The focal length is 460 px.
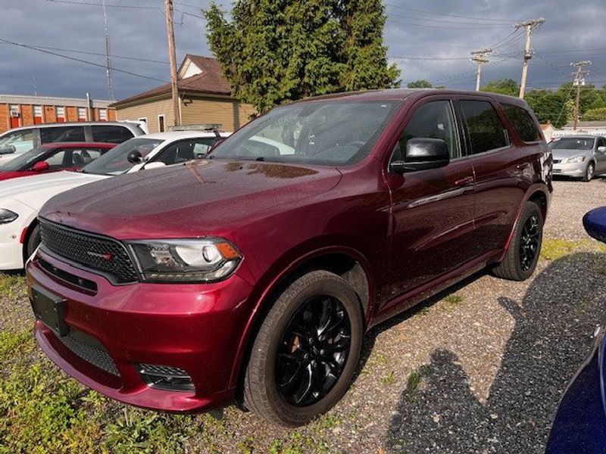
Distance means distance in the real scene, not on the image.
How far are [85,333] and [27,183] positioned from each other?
3.64 metres

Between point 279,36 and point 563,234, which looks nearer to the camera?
point 563,234

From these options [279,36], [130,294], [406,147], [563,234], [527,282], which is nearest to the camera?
[130,294]

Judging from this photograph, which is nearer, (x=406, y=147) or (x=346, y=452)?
(x=346, y=452)

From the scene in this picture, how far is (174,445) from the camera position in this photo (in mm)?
2281

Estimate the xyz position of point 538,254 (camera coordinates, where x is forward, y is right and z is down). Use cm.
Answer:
(473, 243, 29)

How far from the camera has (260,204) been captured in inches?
85.2

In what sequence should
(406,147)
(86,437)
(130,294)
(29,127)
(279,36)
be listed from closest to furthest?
(130,294) → (86,437) → (406,147) → (29,127) → (279,36)

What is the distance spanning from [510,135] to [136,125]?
7917mm

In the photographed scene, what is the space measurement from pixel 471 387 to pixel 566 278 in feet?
8.74

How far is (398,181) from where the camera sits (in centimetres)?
277

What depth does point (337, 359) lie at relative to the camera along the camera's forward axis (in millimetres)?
2564

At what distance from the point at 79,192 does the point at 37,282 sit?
0.59 meters

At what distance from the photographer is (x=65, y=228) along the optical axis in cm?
232

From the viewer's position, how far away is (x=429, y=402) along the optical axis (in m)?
2.62

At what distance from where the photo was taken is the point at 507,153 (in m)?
4.01

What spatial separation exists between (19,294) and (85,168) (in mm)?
2085

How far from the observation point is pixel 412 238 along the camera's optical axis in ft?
9.45

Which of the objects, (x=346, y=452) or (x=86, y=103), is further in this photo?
(x=86, y=103)

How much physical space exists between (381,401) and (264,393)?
84 cm

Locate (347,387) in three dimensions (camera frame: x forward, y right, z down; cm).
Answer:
(264, 26, 92)

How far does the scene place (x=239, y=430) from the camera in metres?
2.41

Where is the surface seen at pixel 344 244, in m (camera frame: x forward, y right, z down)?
(2.42, 0.22, 0.09)
